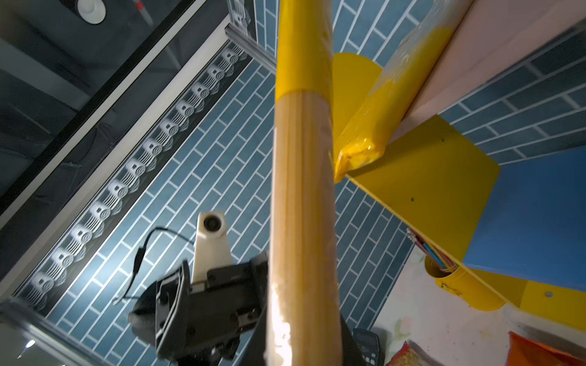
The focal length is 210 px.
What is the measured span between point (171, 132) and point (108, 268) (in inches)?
16.77

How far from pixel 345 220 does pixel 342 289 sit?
0.717ft

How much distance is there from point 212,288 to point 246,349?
16.9 centimetres

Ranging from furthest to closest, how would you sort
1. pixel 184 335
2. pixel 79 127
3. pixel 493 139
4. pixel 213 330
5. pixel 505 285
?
1. pixel 79 127
2. pixel 493 139
3. pixel 505 285
4. pixel 213 330
5. pixel 184 335

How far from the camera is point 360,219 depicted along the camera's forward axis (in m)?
0.743

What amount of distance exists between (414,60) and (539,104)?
0.368m

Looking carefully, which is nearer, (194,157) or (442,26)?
(442,26)

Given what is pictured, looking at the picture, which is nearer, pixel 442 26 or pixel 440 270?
pixel 442 26

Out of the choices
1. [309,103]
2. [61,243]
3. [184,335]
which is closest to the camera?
[309,103]

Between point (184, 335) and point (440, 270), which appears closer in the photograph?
point (184, 335)

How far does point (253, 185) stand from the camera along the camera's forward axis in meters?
0.695

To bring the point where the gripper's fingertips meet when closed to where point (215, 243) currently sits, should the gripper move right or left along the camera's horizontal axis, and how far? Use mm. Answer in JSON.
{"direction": "left", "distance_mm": 98}

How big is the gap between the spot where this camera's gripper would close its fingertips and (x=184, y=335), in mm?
119

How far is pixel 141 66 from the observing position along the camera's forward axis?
1.636 meters

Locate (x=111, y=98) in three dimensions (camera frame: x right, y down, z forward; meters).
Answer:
(-1.427, -0.666, 1.590)

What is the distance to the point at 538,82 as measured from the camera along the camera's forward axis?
0.351 meters

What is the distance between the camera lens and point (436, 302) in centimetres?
51.6

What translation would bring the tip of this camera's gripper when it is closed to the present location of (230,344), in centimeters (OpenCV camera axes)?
(-7.3, 10.7, 13.2)

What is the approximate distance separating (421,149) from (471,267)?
0.203 metres

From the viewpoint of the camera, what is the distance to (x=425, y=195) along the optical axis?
1.192 ft

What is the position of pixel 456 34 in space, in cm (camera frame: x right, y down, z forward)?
(15.3, -14.2, 20.1)

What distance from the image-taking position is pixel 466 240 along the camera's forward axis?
1.199 feet

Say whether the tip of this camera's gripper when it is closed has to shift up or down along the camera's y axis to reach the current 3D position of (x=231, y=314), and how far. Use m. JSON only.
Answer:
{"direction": "down", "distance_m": 0.066}

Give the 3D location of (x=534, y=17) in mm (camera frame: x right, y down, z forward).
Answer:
(117, -80, 102)

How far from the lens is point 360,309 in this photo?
712 millimetres

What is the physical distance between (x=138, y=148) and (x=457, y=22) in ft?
2.617

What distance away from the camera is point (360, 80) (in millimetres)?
366
